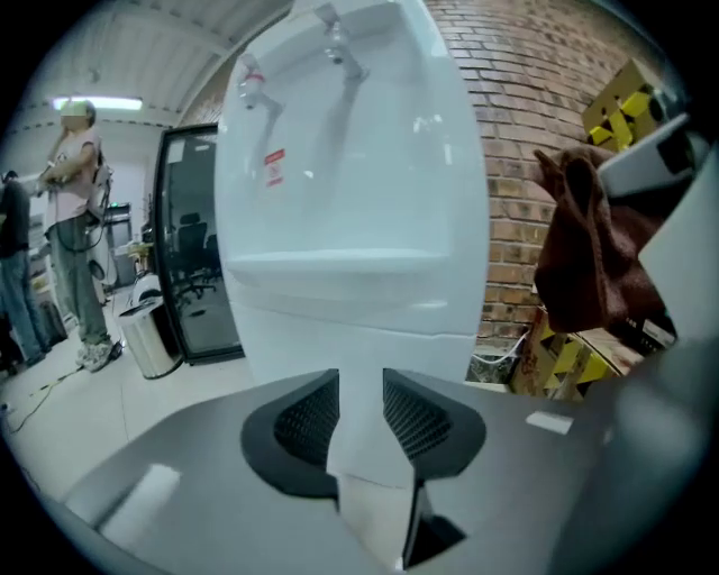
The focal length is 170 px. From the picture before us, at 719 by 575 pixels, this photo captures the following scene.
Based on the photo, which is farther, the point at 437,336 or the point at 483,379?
the point at 483,379

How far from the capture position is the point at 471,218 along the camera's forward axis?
9.2 centimetres

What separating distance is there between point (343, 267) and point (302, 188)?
0.388 feet

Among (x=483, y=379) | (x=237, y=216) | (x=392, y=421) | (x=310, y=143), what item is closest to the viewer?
(x=392, y=421)

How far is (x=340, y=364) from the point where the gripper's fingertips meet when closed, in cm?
6.7

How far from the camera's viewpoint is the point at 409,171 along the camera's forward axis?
0.12 meters

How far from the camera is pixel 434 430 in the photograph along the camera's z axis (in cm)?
6.0

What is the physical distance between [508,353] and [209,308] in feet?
3.76

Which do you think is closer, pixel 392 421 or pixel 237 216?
pixel 392 421

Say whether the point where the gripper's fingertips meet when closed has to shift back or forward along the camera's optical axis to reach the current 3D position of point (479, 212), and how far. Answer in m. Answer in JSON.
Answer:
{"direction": "back", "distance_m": 0.020}

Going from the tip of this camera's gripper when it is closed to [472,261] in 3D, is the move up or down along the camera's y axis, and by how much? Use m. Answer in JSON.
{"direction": "up", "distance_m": 0.070}

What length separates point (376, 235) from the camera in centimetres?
14.3

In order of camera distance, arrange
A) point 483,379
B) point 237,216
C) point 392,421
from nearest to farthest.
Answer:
1. point 392,421
2. point 237,216
3. point 483,379

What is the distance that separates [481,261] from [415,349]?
8.3 cm

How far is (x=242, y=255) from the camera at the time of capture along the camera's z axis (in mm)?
189

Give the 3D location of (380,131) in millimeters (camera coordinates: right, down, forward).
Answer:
(20, -137, 118)

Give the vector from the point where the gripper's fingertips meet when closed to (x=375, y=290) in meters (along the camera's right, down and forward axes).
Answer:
(0.004, -0.051, 0.006)

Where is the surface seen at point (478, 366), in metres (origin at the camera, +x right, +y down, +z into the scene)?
(0.402, 0.270, 0.466)

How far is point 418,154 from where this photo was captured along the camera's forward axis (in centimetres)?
11.2

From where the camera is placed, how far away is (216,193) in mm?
173

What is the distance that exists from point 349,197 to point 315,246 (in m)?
0.06

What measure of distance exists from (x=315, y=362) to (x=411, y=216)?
0.586 feet

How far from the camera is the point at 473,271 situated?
0.10m

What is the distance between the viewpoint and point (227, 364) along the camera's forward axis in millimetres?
610

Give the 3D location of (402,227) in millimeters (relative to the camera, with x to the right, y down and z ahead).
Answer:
(37, -49, 133)

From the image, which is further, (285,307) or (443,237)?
(285,307)

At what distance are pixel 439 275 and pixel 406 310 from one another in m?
0.03
